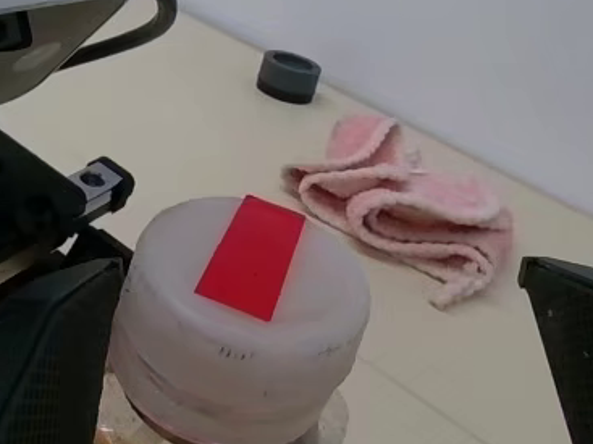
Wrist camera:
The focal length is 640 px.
Measured point to point, the red strip seen at (244, 301) and the point at (36, 427) are 3.7cm apart.
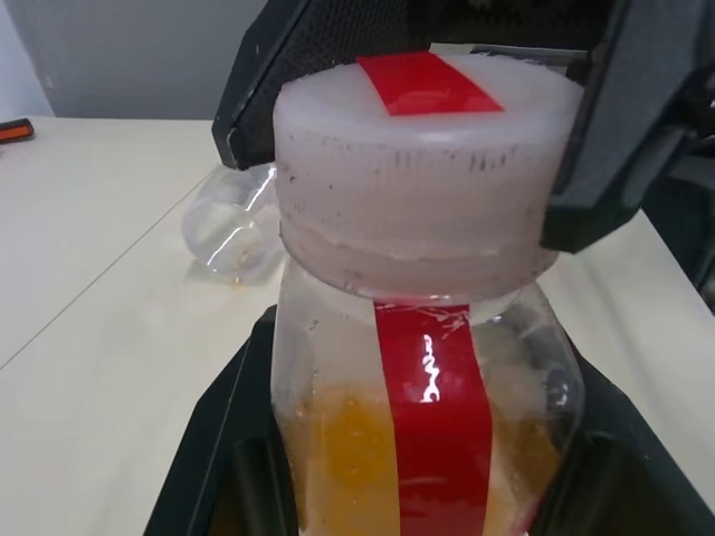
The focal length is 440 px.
Measured point to point, the point at (616, 344) and the point at (627, 295) are 4.8cm apart.
